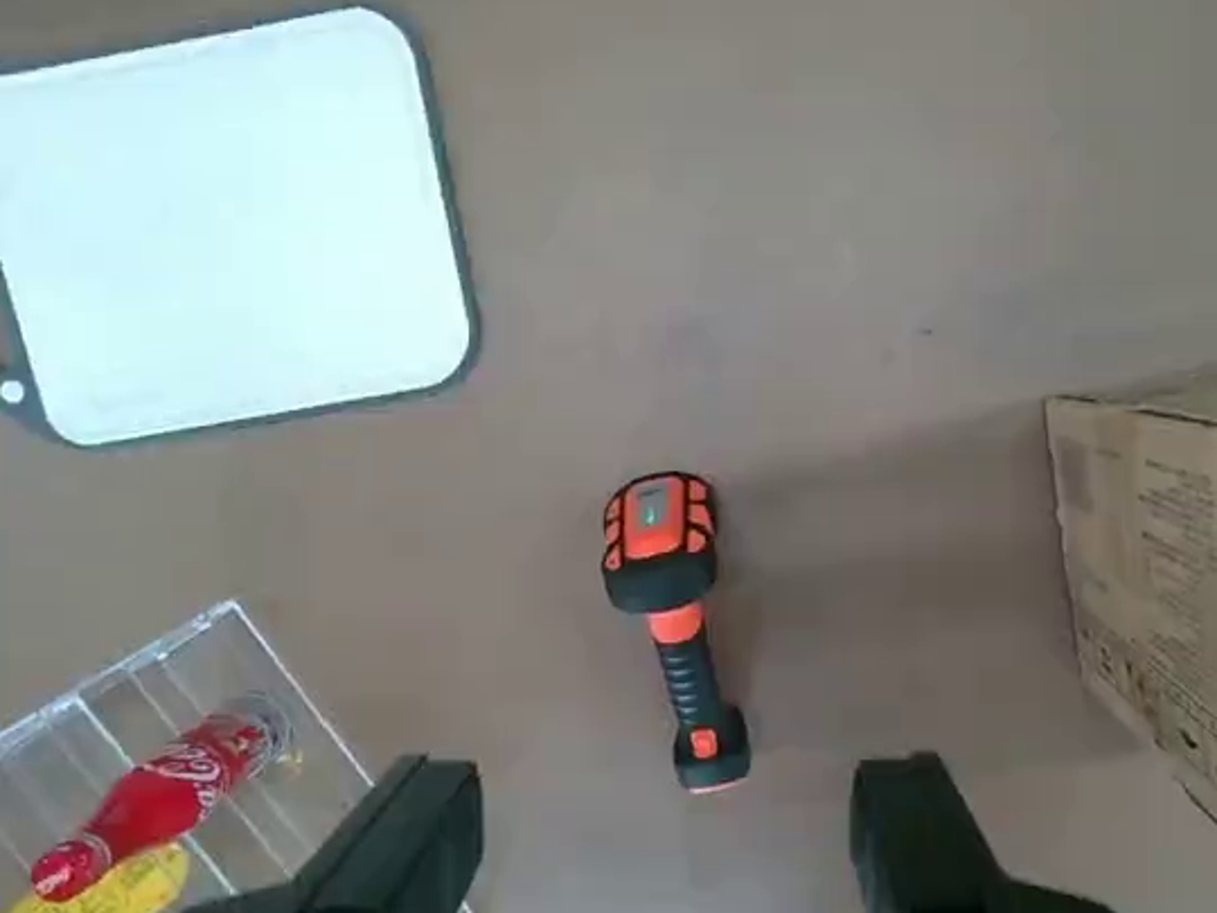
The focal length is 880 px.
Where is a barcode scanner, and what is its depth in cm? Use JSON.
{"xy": [659, 566], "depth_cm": 49.9}
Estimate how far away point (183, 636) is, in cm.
61.5
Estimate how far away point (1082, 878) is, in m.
0.626
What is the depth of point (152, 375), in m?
0.587
